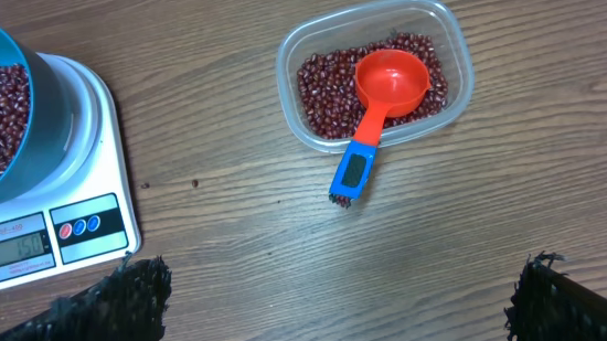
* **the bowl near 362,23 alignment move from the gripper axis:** 0.013 m right, then 0.040 m up
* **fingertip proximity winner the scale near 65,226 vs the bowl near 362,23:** bowl
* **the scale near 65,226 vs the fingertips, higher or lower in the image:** higher
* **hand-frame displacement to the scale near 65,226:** 0.273 m left, then 0.141 m down, then 0.207 m forward
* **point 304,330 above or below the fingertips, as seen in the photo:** below
